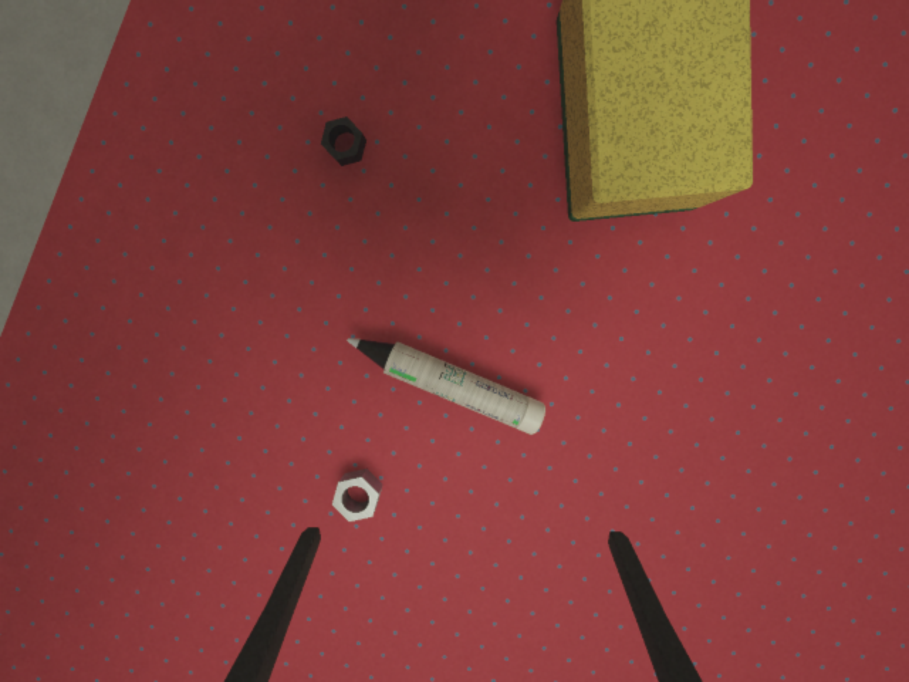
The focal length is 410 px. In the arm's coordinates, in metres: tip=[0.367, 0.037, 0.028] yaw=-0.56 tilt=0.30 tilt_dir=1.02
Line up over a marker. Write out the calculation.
Marker: pixel (455, 384)
Where the gripper would land: (463, 410)
Error right in the picture ≈ -0.004 m
Error up in the picture ≈ 0.016 m
Picture right, in the arm's axes = (cos(yaw), sin(yaw)) = (cos(-0.56), sin(-0.56)) = (0.847, -0.531)
Picture up, in the arm's axes = (-sin(yaw), cos(yaw)) = (0.531, 0.847)
Move = error right * picture right + error up * picture up = -0.004 * (0.847, -0.531) + 0.016 * (0.531, 0.847) = (0.005, 0.016) m
Target = tip + move = (0.367, 0.037) + (0.005, 0.016) = (0.372, 0.053) m
Length of the move = sqrt(0.005^2 + 0.016^2) = 0.017 m
Lined up before the move (within 0.02 m)? 0.017 < 0.02, so yes
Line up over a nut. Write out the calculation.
Nut: pixel (350, 503)
Where the gripper would land: (463, 410)
Error right in the picture ≈ -0.054 m
Error up in the picture ≈ -0.044 m
Picture right, in the arm's axes = (cos(yaw), sin(yaw)) = (cos(-0.56), sin(-0.56)) = (0.847, -0.531)
Picture up, in the arm's axes = (-sin(yaw), cos(yaw)) = (0.531, 0.847)
Move = error right * picture right + error up * picture up = -0.054 * (0.847, -0.531) + (-0.044) * (0.531, 0.847) = (-0.069, -0.009) m
Target = tip + move = (0.367, 0.037) + (-0.069, -0.009) = (0.298, 0.028) m
Length of the move = sqrt((-0.069)^2 + (-0.009)^2) = 0.070 m
Lined up before the move (within 0.02 m)? 0.070 >= 0.02, so no
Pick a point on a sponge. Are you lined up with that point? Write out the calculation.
Sponge: pixel (654, 104)
Where the gripper would land: (463, 410)
Error right in the picture ≈ 0.064 m
Error up in the picture ≈ 0.119 m
Picture right, in the arm's axes = (cos(yaw), sin(yaw)) = (cos(-0.56), sin(-0.56)) = (0.847, -0.531)
Picture up, in the arm's axes = (-sin(yaw), cos(yaw)) = (0.531, 0.847)
Move = error right * picture right + error up * picture up = 0.064 * (0.847, -0.531) + 0.119 * (0.531, 0.847) = (0.117, 0.067) m
Target = tip + move = (0.367, 0.037) + (0.117, 0.067) = (0.484, 0.104) m
Length of the move = sqrt(0.117^2 + 0.067^2) = 0.135 m
Lined up (within 0.02 m)? 0.135 >= 0.02, so no
